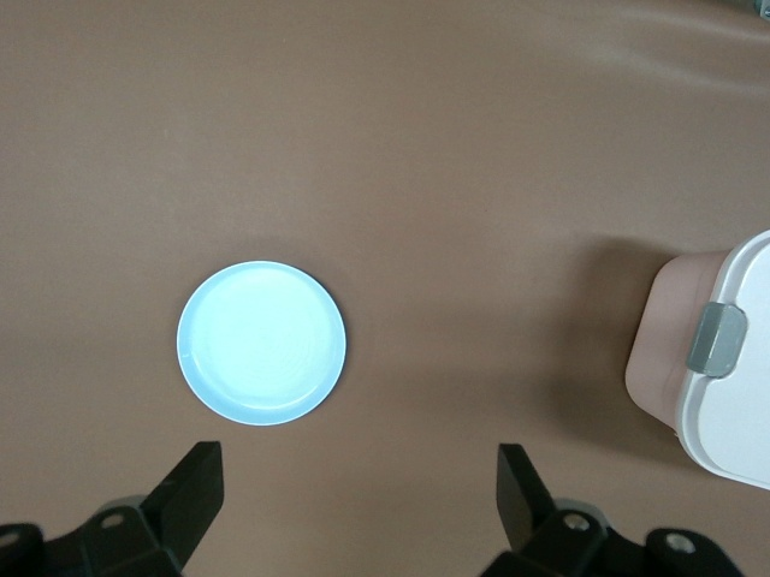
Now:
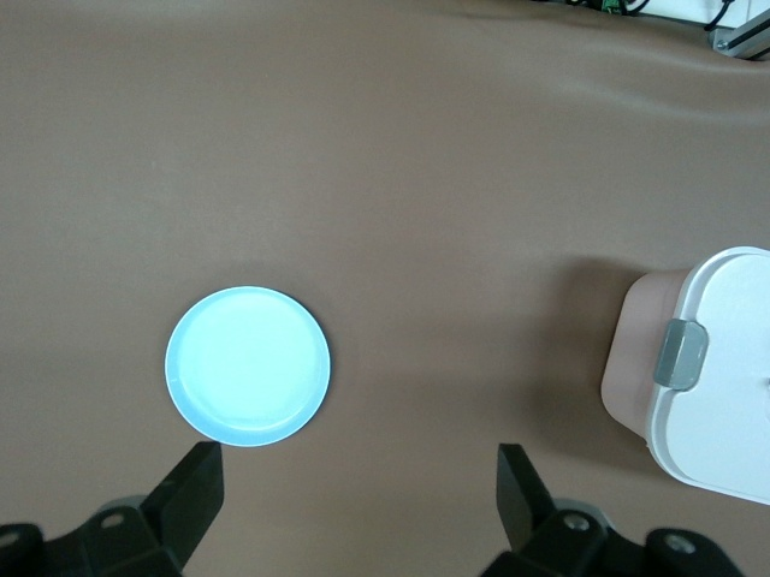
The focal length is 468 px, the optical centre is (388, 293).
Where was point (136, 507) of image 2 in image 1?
on the gripper
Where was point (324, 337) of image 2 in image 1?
[340, 316]
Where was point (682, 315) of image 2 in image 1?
[720, 298]
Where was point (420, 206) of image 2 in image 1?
[442, 180]
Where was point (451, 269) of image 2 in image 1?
[473, 248]
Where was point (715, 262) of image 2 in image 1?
[758, 243]
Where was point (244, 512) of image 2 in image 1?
[256, 492]
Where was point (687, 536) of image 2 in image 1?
on the gripper
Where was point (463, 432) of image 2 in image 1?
[481, 416]
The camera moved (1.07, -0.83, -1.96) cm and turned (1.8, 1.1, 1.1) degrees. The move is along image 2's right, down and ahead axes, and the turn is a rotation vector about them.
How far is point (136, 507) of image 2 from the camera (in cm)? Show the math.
Same point in image 1: it moves with the camera, so can't triangulate
Depth ≈ 11.4 cm
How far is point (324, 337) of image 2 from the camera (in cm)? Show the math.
Same point in image 1: (340, 316)
Lens distortion: small
Without the rotation = (340, 316) rotated by (-1.8, -1.1, -1.1) degrees = (331, 332)
Disparity in x = 331 - 324 = 7 px, too small to triangulate
Depth ≈ 54.3 cm
